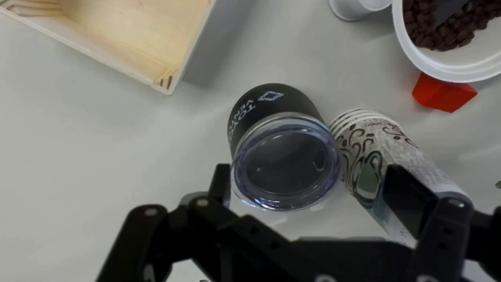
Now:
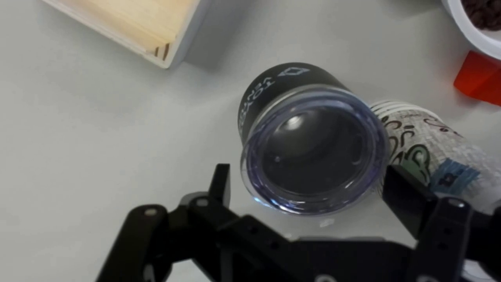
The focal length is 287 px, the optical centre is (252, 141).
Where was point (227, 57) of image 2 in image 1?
[219, 76]
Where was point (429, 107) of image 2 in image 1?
[390, 115]
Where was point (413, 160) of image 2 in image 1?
[370, 164]
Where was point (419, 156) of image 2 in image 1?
[374, 160]
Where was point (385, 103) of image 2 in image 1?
[355, 111]
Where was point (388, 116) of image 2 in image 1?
[355, 124]
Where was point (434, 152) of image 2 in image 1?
[386, 157]
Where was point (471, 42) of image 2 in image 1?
[417, 67]
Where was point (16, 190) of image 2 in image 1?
[38, 192]
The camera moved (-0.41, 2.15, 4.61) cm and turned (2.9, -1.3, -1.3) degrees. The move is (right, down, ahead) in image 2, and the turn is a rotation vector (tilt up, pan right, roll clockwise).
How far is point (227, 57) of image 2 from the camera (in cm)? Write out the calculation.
Same point in image 1: (219, 76)
Lens distortion: small
Corrected for the turn = (219, 76) rotated by (-2.9, 1.3, 1.3) degrees = (227, 91)
Parallax in y = 91 - 57 = 34 px
Pixels from centre = 91 - 141 = -50 px
Depth = (focal length * move down - pixels from centre * move ahead) / parallax = (287 * 2.15 - (-50) * 4.61) / 34 = (617.05 - (-230.5)) / 34 = 847.55 / 34 = 24.9 cm
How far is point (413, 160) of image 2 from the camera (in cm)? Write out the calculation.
Same point in image 1: (370, 164)
Lens distortion: small
Corrected for the turn = (370, 164) rotated by (-2.9, 1.3, 1.3) degrees = (378, 182)
Parallax in x = 378 - 413 = -35 px
Pixels from centre = 378 - 252 = 126 px
Depth = (focal length * move right - pixels from centre * move ahead) / parallax = (287 * (-0.41) - 126 * 4.61) / (-35) = (-117.67 - 580.86) / (-35) = -698.53 / (-35) = 20.0 cm
